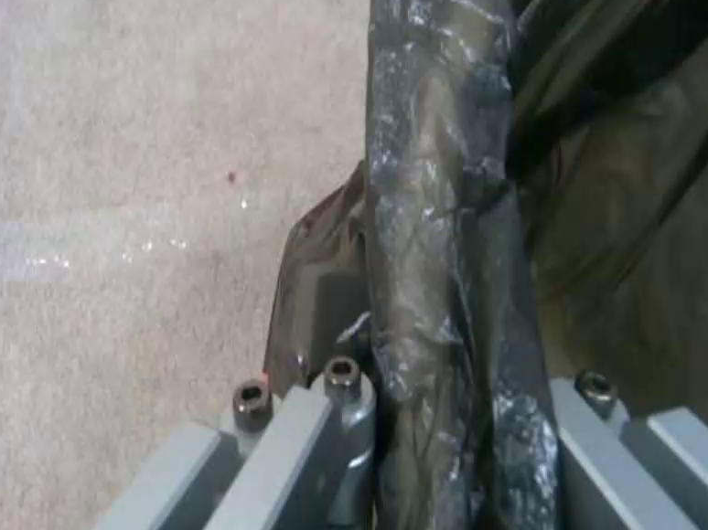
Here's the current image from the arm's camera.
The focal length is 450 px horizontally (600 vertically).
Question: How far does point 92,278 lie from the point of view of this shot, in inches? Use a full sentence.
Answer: Point 92,278 appears at a camera distance of 14.1 in.

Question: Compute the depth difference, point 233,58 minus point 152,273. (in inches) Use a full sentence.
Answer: Point 233,58 sits deeper in the scene than point 152,273, by 4.1 in.

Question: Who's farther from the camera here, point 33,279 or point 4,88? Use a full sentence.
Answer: In this photo, of point 33,279 and point 4,88, the more distant one is point 4,88.

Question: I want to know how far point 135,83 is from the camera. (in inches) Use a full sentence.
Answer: Point 135,83 has a depth from the camera of 17.1 in.

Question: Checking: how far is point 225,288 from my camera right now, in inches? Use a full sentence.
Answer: The range from the camera to point 225,288 is 14.9 in.

